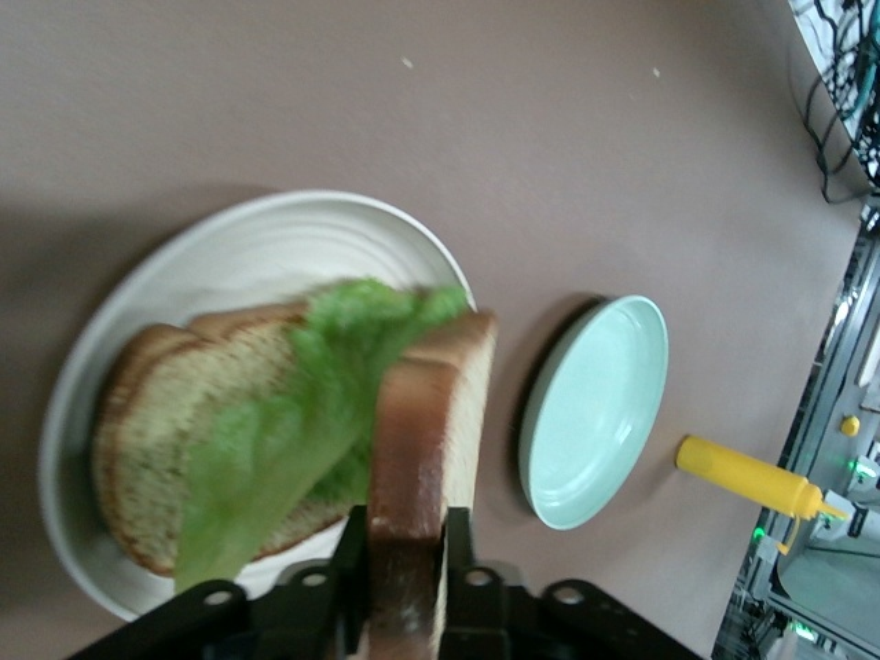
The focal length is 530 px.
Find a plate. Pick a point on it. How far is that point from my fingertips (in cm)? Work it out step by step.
Where the fingertips would meet: at (411, 537), depth ≈ 16.4 cm
Plate: at (594, 398), depth ≈ 46.2 cm
Ahead = object depth - fingertip depth = 46.2 - 16.4 = 29.8 cm
Right of the fingertips ≈ 14.1 cm
Down from the fingertips ≈ -0.8 cm
Straight-line distance = √(ahead² + right² + down²) = √(29.8² + 14.1² + (-0.8)²) = 33.0 cm
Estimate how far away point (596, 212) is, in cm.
39.2
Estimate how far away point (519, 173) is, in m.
0.322
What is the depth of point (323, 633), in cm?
9.3
